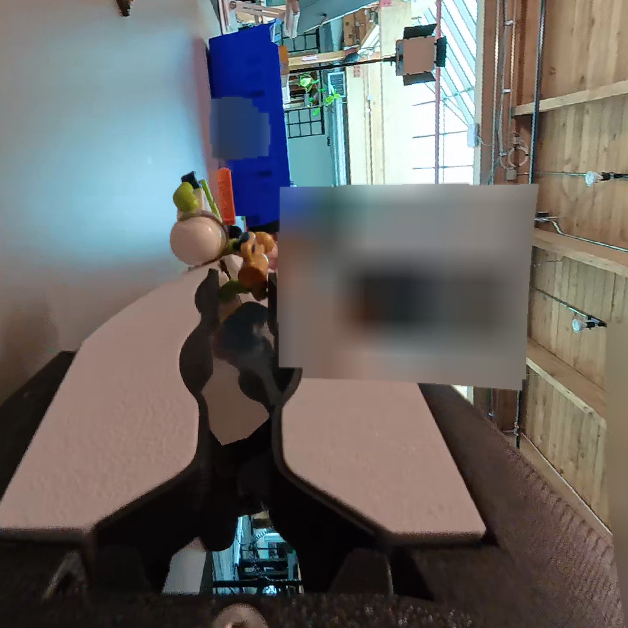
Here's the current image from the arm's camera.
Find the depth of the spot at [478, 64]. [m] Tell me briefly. Around 5.11 m.
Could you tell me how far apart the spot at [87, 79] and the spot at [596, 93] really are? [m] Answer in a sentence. That's roughly 4.54 m.
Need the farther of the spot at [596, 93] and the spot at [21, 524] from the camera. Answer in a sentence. The spot at [596, 93] lies farther out.
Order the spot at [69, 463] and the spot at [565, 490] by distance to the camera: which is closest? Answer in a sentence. That's the spot at [69, 463].
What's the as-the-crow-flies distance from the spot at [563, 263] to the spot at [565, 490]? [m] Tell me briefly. Around 2.27 m, point to point.
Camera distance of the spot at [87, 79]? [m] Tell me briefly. 0.20 m.
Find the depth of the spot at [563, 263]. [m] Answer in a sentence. It's about 5.02 m away.
